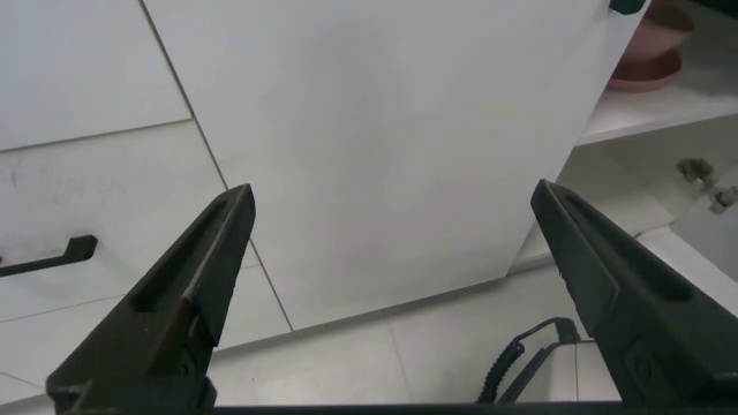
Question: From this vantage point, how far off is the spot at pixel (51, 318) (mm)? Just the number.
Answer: 469

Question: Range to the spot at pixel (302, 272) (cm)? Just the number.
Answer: 52.2

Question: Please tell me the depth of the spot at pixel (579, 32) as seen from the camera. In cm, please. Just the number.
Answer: 32.6

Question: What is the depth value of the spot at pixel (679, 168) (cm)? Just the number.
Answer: 72.3

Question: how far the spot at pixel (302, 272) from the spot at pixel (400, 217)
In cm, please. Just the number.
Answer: 15.6

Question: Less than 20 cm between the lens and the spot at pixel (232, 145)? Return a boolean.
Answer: false

